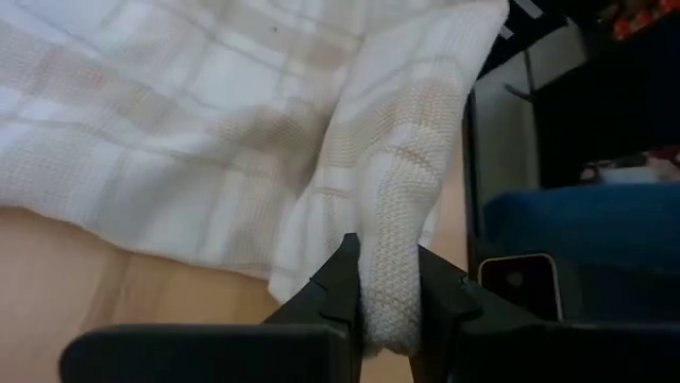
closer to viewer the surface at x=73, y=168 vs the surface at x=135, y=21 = the surface at x=73, y=168
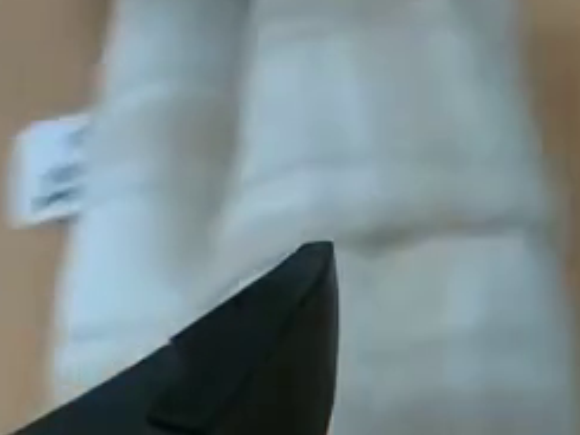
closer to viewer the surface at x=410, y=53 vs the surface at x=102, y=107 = the surface at x=410, y=53
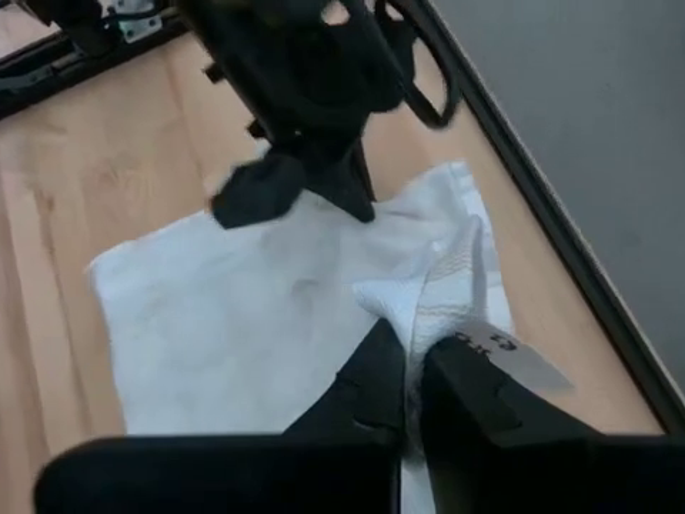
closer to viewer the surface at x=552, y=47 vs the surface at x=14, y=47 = the surface at x=14, y=47
